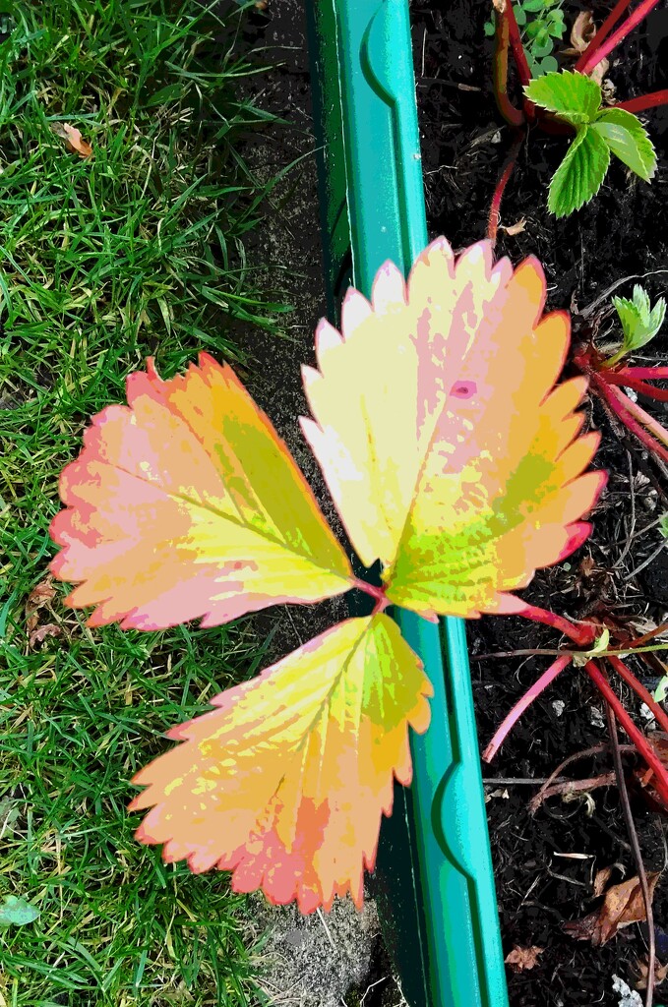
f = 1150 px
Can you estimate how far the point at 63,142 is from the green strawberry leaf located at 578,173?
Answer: 0.170 metres.
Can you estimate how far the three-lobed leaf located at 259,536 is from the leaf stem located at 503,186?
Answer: 0.139 metres.
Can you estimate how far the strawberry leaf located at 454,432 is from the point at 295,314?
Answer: 0.144 metres.
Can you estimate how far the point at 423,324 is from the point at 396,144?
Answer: 0.054 metres.
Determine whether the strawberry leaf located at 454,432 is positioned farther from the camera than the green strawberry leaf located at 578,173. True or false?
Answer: False.
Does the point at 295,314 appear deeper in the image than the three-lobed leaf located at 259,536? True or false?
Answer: True.
